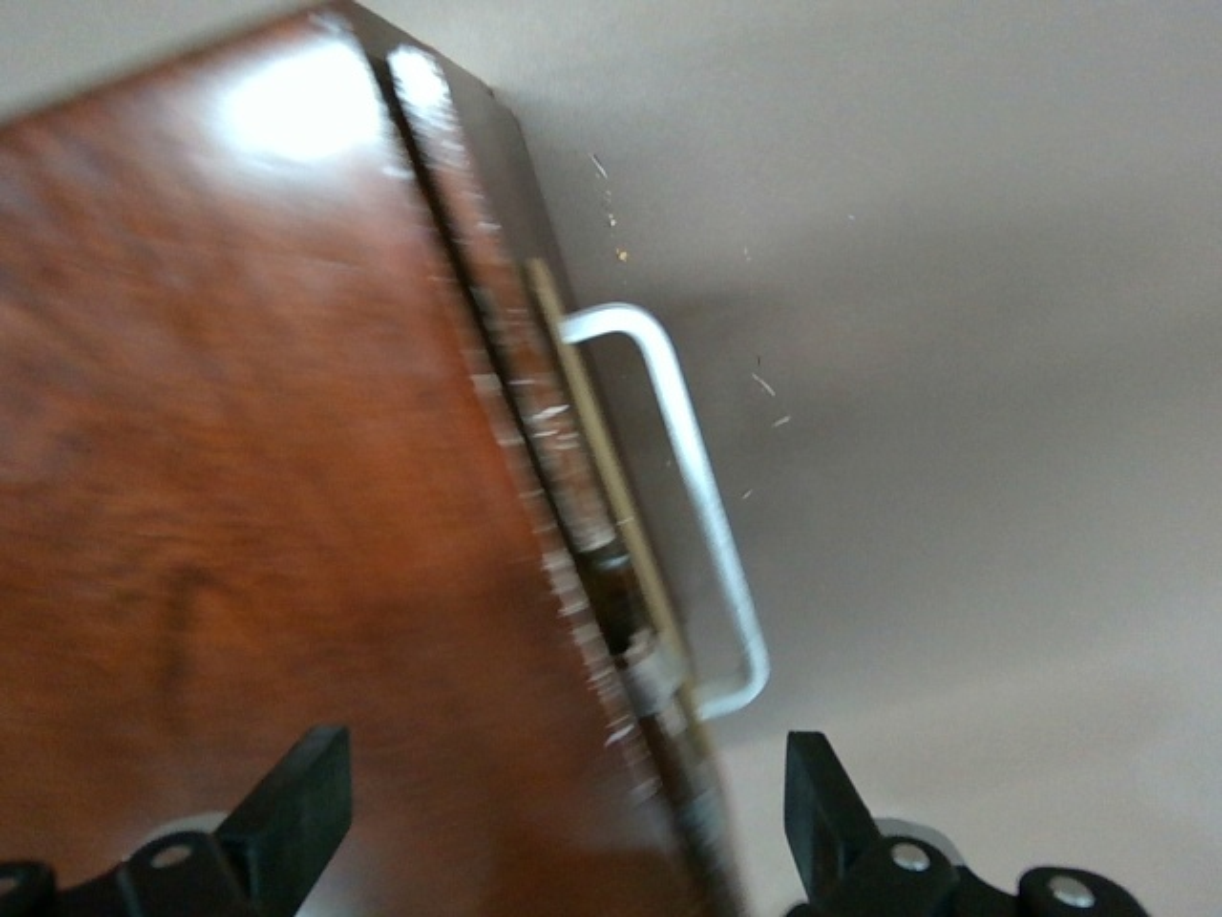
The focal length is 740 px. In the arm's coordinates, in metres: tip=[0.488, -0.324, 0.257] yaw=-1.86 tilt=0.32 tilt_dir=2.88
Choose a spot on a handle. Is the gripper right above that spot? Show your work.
Handle: pixel (579, 329)
Spot straight below the gripper: (578, 609)
Offset right in the picture ≈ -0.001 m
Offset up in the picture ≈ 0.060 m
Picture right, in the arm's axes = (cos(yaw), sin(yaw)) = (cos(-1.86), sin(-1.86)) = (-0.285, -0.958)
Picture up, in the arm's axes = (-sin(yaw), cos(yaw)) = (0.958, -0.285)
Move = offset right * picture right + offset up * picture up = -0.001 * (-0.285, -0.958) + 0.060 * (0.958, -0.285) = (0.058, -0.016) m
Goal = tip + move = (0.488, -0.324) + (0.058, -0.016) = (0.546, -0.340) m
Distance to move = sqrt(0.058^2 + (-0.016)^2) = 0.060 m
Lined up (within 0.02 m)? 0.060 >= 0.02, so no
